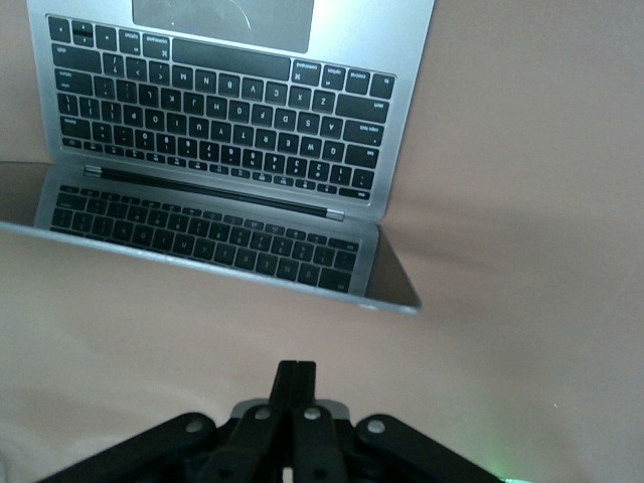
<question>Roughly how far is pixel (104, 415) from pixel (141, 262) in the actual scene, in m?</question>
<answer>about 0.231 meters</answer>
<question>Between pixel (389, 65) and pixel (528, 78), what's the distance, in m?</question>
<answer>about 0.107 meters</answer>
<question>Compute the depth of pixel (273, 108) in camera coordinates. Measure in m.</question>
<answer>about 0.311 meters</answer>
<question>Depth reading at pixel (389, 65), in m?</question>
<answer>about 0.292 meters</answer>
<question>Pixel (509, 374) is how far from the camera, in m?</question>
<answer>about 0.402 meters</answer>
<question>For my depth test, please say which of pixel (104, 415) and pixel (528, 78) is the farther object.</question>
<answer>pixel (104, 415)</answer>
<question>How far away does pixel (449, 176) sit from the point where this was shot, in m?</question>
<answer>about 0.329 meters</answer>
